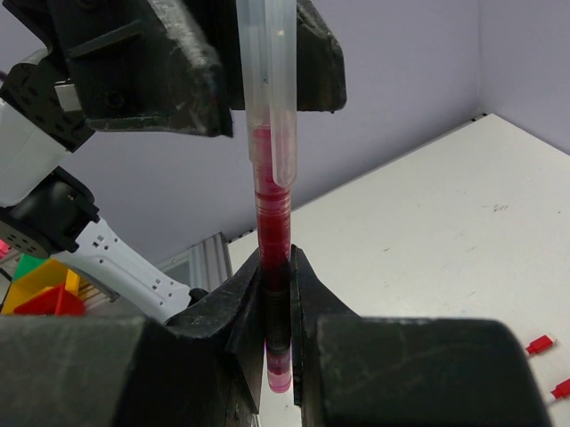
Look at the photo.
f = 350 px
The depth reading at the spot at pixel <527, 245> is 0.567 m.
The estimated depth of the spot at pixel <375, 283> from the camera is 0.625 m.
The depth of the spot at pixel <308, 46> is 0.072 m.
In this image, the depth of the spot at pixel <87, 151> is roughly 0.674 m.
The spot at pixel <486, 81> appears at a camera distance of 0.789 m.
